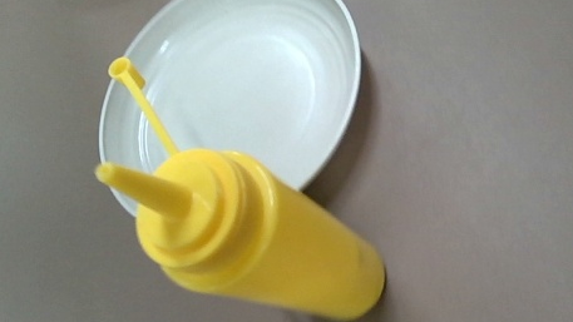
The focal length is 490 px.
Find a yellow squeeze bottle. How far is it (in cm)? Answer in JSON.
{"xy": [226, 229], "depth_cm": 13.9}
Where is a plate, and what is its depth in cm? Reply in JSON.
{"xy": [248, 60], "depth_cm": 35.0}
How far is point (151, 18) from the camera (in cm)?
41.3
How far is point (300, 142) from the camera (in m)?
0.31
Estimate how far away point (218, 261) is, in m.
0.14
